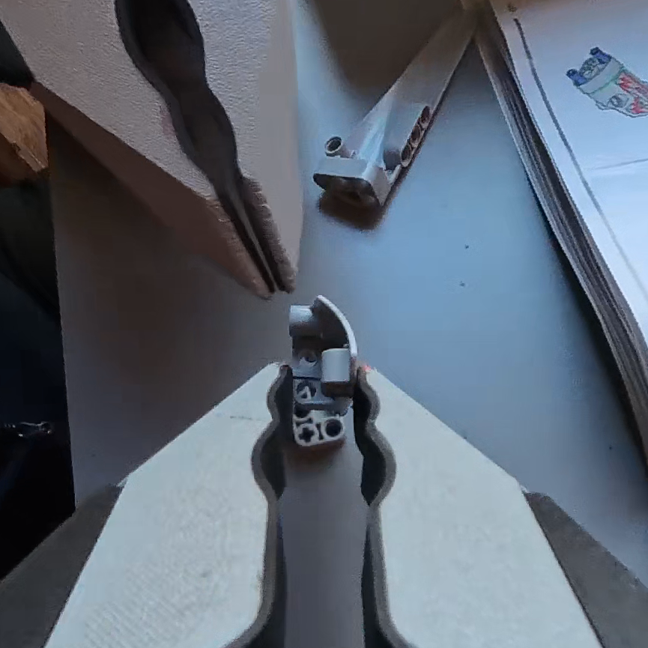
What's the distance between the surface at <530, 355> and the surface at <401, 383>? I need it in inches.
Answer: 1.6 inches.
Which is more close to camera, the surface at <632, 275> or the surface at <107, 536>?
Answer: The surface at <107, 536>.
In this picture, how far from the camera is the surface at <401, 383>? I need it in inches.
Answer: 7.4 inches.
